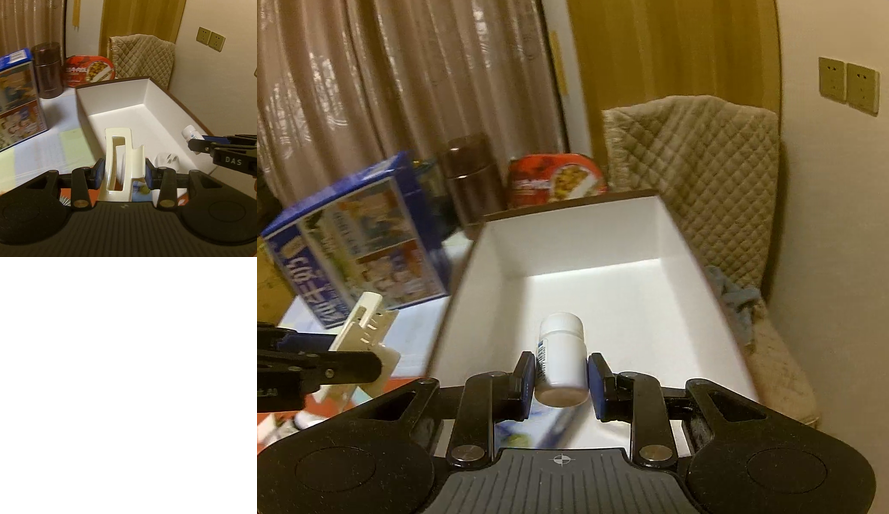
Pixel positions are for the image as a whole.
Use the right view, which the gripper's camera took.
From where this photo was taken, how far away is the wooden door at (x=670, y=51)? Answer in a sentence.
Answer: From the viewpoint of this photo, the wooden door at (x=670, y=51) is 55.1 cm away.
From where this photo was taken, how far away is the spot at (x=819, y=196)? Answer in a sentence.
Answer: From the viewpoint of this photo, the spot at (x=819, y=196) is 57.5 cm away.
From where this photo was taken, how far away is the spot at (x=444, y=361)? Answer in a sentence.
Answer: From the viewpoint of this photo, the spot at (x=444, y=361) is 25.1 cm away.
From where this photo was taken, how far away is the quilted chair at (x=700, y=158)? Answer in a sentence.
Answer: From the viewpoint of this photo, the quilted chair at (x=700, y=158) is 62.9 cm away.
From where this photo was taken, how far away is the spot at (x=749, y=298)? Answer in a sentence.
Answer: From the viewpoint of this photo, the spot at (x=749, y=298) is 66.4 cm away.
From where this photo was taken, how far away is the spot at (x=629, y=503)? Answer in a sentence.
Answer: From the viewpoint of this photo, the spot at (x=629, y=503) is 4.1 cm away.
